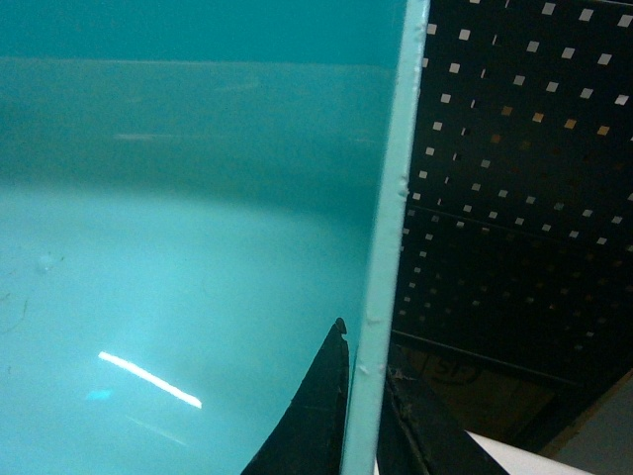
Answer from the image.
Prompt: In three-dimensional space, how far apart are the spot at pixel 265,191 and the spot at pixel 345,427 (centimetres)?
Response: It comes to 11.5 cm.

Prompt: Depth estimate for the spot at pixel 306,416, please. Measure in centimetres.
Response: Looks like 7.0 cm.

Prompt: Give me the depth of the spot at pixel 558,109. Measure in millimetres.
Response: The camera is 462 mm from the spot at pixel 558,109.

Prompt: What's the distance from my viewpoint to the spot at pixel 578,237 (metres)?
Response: Somewhere near 0.584 m.

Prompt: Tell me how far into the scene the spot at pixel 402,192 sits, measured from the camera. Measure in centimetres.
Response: Looks like 6.6 cm.

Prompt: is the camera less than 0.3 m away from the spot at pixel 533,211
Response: Nope

